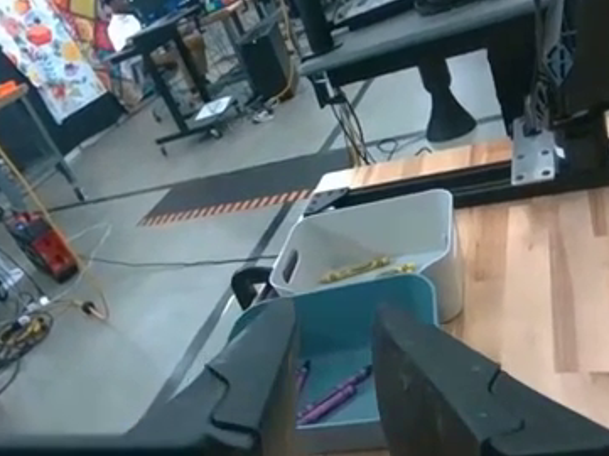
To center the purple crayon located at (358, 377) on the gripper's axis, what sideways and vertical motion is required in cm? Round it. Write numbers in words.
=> right by six centimetres and down by twenty-six centimetres
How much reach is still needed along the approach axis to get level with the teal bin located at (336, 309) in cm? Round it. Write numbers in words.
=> thirty-nine centimetres
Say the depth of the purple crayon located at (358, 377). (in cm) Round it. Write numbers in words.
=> fifty-two centimetres
